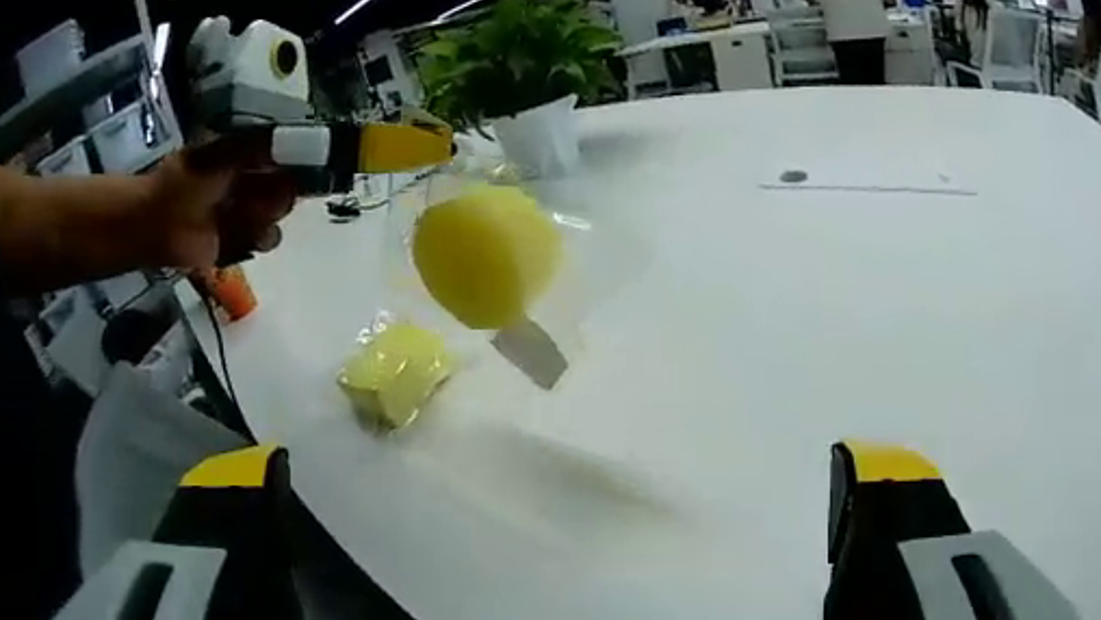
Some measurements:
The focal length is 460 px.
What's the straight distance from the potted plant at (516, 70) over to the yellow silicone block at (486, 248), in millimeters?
I'd say 545 mm.
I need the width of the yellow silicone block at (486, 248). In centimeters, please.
7.3 cm wide.
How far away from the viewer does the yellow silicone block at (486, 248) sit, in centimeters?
I'd say 21.7 cm.
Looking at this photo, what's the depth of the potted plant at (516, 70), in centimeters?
It's 68.0 cm away.
